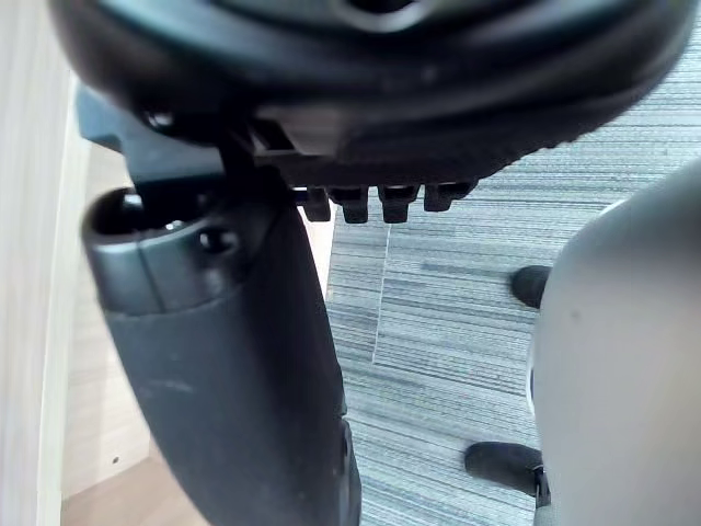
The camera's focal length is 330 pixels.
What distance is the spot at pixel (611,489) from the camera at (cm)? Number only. 11.5
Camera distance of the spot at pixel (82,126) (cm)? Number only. 5.1
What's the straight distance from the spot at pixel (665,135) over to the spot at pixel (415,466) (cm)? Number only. 67.0
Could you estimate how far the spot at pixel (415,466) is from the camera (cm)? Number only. 59.5
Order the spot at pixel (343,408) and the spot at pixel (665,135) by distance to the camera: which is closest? spot at pixel (343,408)
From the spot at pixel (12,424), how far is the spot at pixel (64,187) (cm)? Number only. 19.6
